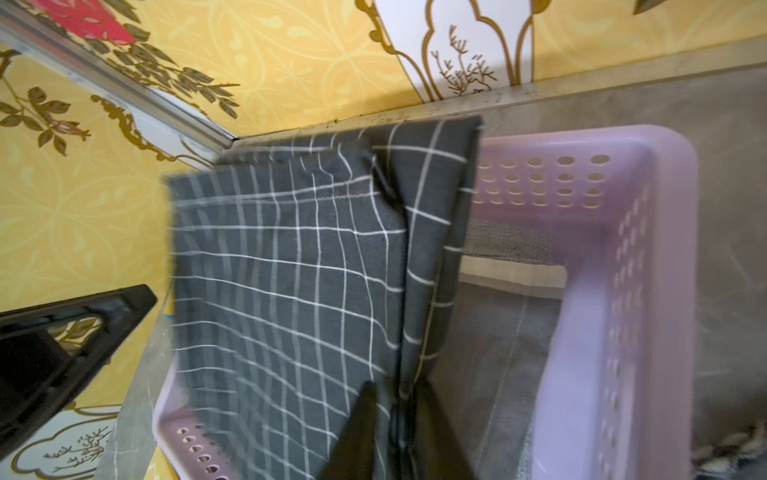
Prompt: In gripper-forward terms, how far away is the cloth seen at (320, 231) from the tips? (in inches)
Response: The cloth seen at (320, 231) is 1.9 inches ahead.

Prompt: need to line the fingers up with the basket seen at (603, 187), which way, left or right?
Response: Right, no doubt.

Prompt: Does reaching the cloth seen at (320, 231) mean moving the hand left or right?
Response: My answer: left.

Prompt: Distance from the jaw tips to the basket seen at (603, 187) along the approach axis? (in inches)
Response: Still 3.5 inches.

